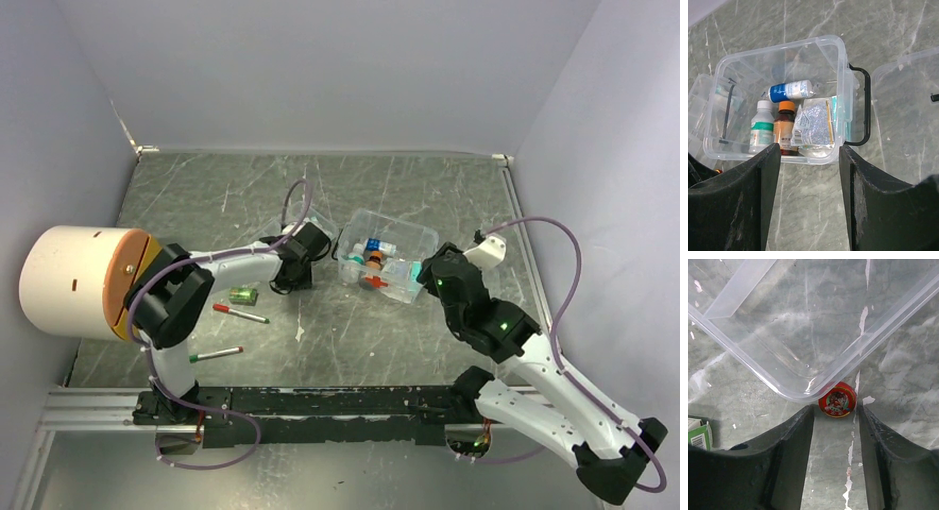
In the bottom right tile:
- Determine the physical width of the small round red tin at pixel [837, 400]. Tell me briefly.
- roughly 0.026 metres
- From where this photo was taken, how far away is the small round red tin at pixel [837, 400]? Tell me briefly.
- Around 0.145 metres.
